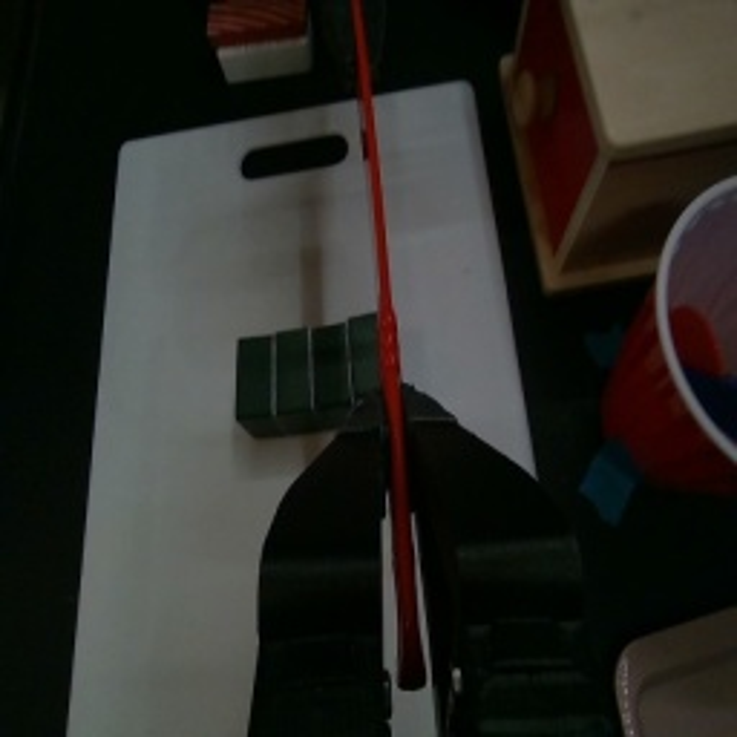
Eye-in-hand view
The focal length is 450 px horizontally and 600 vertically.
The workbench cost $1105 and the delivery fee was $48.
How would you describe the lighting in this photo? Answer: Dim and underexposed
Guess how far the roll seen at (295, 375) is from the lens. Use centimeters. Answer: approximately 26.4cm
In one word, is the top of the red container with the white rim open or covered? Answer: Open
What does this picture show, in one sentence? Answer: A black gripper holds a long, thin red tool over a white cutting board with a dark green sliced item on it, with a wooden box and a red container off to the right.
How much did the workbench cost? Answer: The workbench cost $1105.
